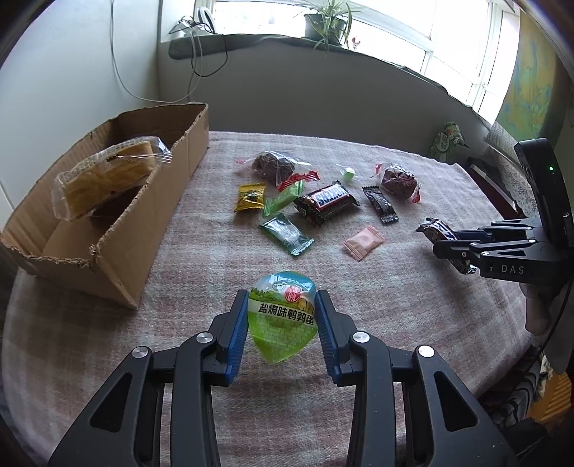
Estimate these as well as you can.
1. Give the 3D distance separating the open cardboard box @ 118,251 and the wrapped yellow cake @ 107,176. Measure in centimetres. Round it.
6 cm
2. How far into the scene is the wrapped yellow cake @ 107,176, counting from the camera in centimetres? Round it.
11 cm
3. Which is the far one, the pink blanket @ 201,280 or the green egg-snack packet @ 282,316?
the pink blanket
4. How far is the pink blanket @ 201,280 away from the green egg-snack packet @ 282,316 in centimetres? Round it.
7 cm
